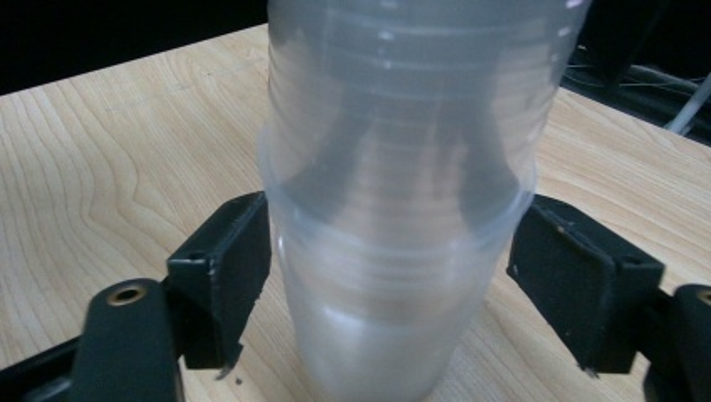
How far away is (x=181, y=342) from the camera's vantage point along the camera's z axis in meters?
0.07

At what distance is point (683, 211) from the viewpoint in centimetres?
23.4

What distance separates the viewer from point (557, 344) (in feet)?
0.56

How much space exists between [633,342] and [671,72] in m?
2.08

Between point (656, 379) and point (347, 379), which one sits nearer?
point (656, 379)

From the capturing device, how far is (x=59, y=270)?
0.630 ft

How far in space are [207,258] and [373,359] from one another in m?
0.07

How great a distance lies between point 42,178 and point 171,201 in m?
0.10

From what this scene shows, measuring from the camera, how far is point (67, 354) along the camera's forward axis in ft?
0.20

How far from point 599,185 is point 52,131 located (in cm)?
40.4

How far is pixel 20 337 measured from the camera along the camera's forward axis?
167mm

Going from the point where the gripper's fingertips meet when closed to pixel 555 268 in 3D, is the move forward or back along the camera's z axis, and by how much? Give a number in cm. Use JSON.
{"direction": "back", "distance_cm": 3.0}

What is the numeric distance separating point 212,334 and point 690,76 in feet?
7.00

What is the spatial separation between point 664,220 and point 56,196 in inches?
15.19

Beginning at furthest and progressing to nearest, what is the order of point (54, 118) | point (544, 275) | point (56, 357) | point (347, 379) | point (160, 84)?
1. point (160, 84)
2. point (54, 118)
3. point (347, 379)
4. point (544, 275)
5. point (56, 357)

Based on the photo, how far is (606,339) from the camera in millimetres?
71

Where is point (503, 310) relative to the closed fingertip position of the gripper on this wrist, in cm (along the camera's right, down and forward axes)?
(6.6, 4.9, 7.1)

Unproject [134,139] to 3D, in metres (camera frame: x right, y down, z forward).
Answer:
(-0.165, -0.046, 0.272)

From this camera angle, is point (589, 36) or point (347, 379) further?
point (589, 36)

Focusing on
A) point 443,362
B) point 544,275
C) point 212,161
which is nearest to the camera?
point 544,275

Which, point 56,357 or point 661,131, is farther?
point 661,131

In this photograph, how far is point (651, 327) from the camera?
6.7 centimetres

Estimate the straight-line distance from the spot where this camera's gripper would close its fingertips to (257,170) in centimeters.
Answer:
16.1

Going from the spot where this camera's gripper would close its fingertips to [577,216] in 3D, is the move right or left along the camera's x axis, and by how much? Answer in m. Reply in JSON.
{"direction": "right", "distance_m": 0.045}

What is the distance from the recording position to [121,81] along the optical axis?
0.33 m

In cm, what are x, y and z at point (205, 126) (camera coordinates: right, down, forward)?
(-11.8, -5.8, 28.7)

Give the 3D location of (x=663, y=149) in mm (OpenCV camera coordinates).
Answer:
(239, -39, 281)
